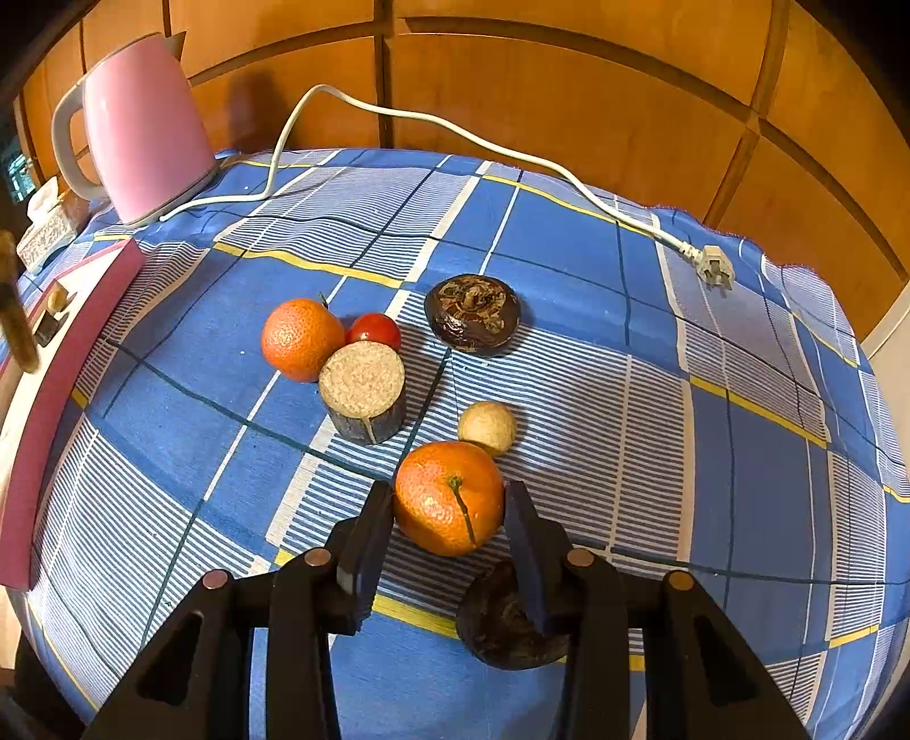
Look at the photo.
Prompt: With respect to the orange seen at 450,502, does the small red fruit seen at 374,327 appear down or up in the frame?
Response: up

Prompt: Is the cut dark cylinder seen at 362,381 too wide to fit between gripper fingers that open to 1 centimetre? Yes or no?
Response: yes

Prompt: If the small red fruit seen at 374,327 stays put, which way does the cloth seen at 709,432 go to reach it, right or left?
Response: left

